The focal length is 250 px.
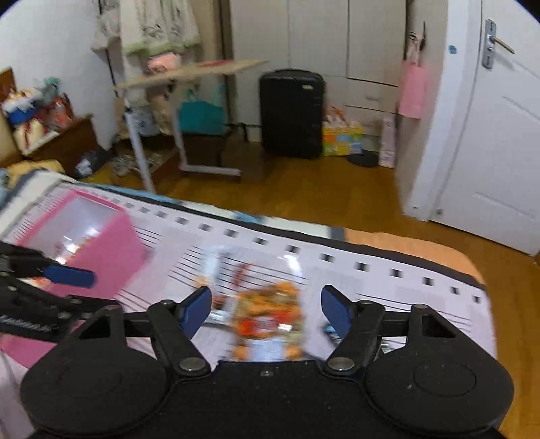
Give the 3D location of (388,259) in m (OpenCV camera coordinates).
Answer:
(0.185, 0.038, 0.345)

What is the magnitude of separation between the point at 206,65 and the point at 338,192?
0.864 meters

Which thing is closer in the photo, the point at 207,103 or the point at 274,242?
the point at 274,242

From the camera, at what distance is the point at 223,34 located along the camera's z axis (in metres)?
1.145

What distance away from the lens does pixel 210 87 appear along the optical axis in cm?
150.0

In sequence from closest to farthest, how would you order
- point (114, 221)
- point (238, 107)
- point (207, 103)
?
point (114, 221)
point (207, 103)
point (238, 107)

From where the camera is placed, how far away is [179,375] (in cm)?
5.2

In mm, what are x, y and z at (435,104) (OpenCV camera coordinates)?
(659, -504, 712)

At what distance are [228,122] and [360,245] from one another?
1366mm

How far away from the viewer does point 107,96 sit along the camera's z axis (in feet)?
4.556

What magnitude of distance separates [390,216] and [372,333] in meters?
1.169

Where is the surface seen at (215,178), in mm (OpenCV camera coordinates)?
(-279, -312, 1354)

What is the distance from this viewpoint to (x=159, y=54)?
1.062m

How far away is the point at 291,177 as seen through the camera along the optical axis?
4.386 feet

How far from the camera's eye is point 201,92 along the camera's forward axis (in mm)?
1542

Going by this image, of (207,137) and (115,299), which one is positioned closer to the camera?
(115,299)

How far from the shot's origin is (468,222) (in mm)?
932

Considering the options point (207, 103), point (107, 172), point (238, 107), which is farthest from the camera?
point (238, 107)

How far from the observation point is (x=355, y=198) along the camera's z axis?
3.919ft

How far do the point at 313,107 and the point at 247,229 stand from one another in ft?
3.566

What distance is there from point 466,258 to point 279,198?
0.937 metres

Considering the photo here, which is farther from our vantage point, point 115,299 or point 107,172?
point 107,172

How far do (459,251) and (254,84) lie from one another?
1466 mm
